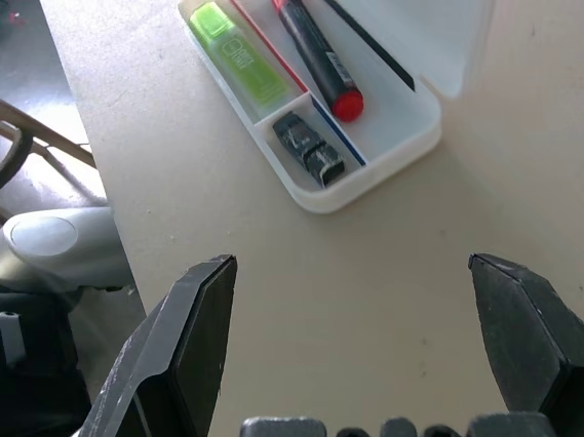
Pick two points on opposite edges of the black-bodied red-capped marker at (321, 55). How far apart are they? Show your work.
Physical size ≈ 1.8 cm
Opposite edges: (306, 64), (333, 49)
Apparent size = √((333 - 306)² + (64 - 49)²) = 31 px
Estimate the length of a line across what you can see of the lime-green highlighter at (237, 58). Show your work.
Physical size ≈ 2.5 cm
Opposite edges: (221, 73), (251, 46)
Apparent size = √((251 - 221)² + (73 - 46)²) = 40 px
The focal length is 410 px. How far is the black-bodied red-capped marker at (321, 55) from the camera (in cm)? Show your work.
Depth = focal length × physical size / apparent size = 410 × 1.8 / 31 = 23.8 cm
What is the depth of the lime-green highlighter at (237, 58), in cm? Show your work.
Depth = focal length × physical size / apparent size = 410 × 2.5 / 40 = 25.6 cm
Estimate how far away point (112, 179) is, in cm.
25.5
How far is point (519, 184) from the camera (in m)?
0.191
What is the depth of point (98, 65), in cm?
30.5
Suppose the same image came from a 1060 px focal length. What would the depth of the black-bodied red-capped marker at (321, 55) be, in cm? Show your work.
Depth = focal length × physical size / apparent size = 1060 × 1.8 / 31 = 61.5 cm
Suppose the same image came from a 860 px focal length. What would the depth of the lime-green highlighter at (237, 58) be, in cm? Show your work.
Depth = focal length × physical size / apparent size = 860 × 2.5 / 40 = 53.8 cm
